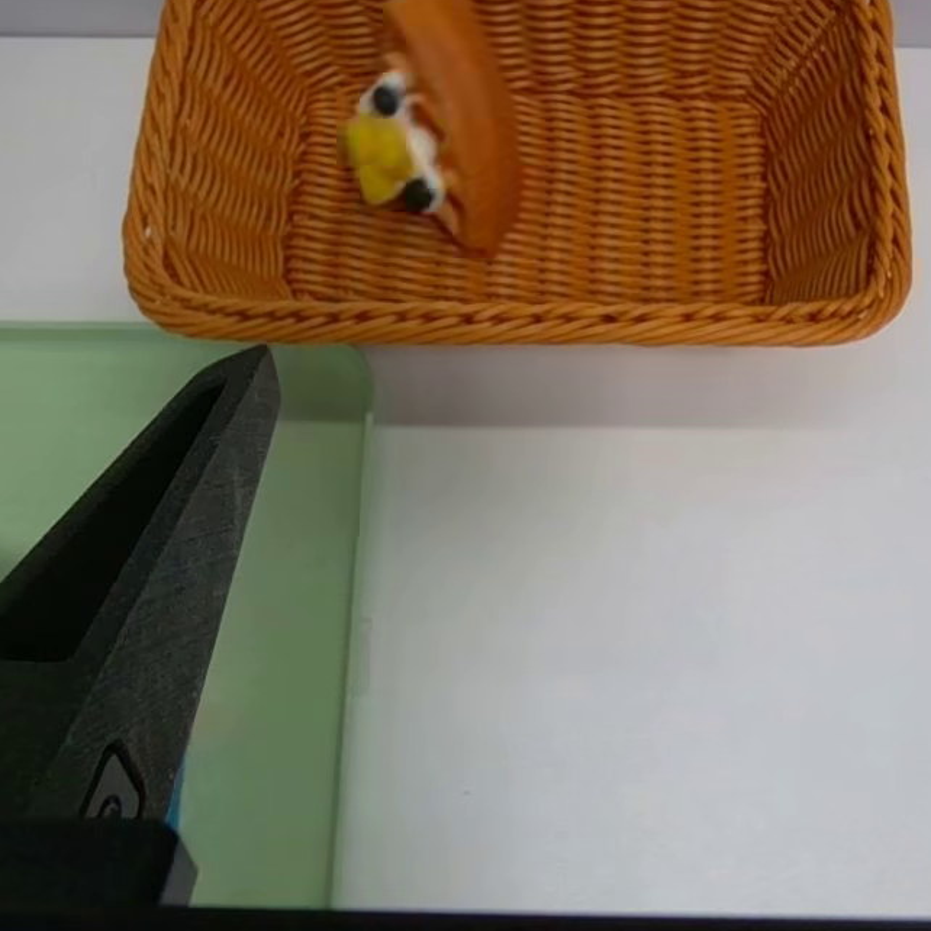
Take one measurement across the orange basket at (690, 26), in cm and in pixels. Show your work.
Real span ≈ 29.6 cm
Opposite edges: (144, 120), (899, 131)
Span in pixels = √((899 − 144)² + (131 − 120)²) = 755 px
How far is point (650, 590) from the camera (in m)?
0.398
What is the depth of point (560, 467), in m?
0.415
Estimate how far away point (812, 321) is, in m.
0.344
